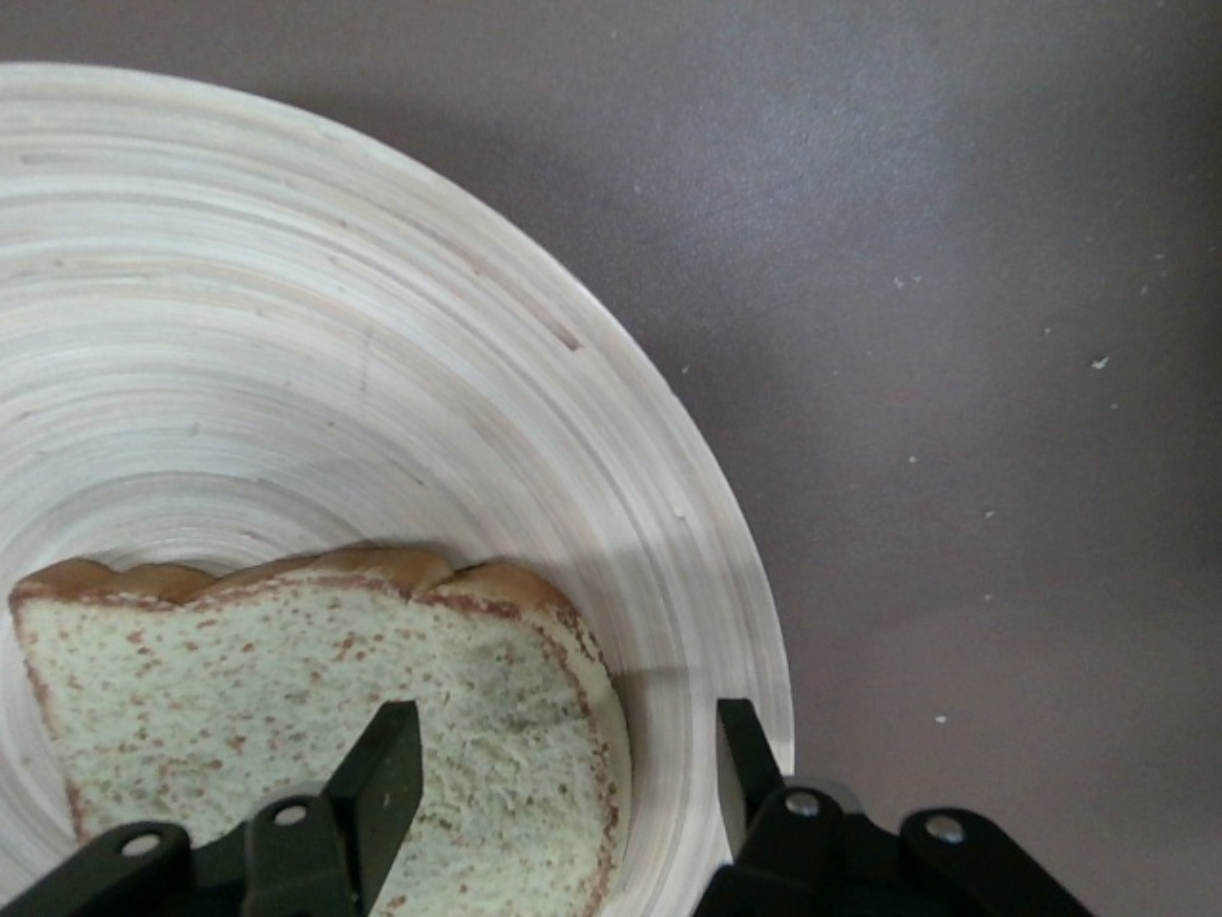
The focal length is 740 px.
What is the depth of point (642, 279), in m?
0.189
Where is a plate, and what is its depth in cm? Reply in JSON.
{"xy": [277, 344], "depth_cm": 16.6}
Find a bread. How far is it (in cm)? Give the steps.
Location: (197, 696)
Edge pixels: (50, 732), (625, 732)
Size in the image = 625 − 50 = 575 px
True size ≈ 14.3 cm
Depth = focal length × true size ÷ size in the image = 740 × 14.3 ÷ 575 = 18.4 cm
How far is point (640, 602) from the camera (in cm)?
16.9
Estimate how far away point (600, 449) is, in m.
0.158
